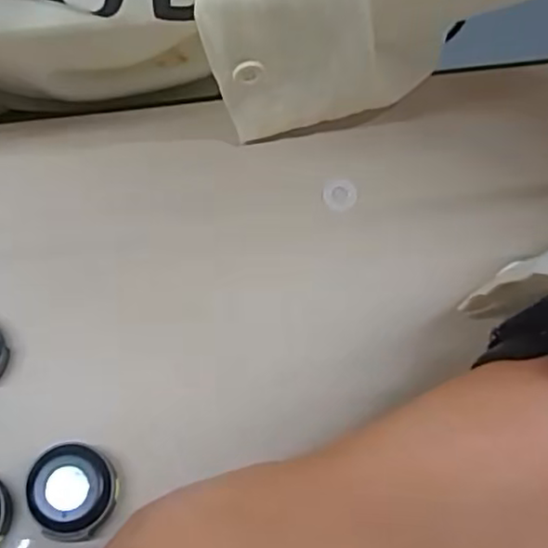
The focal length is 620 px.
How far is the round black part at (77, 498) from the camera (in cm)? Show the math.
Edge pixels: (72, 443), (72, 541)
Real size ~ 3.2 cm
Apparent size = 541 - 443 = 98 px
Distance from the camera = focal length * real size / apparent size = 620 * 3.2 / 98 = 20.2 cm
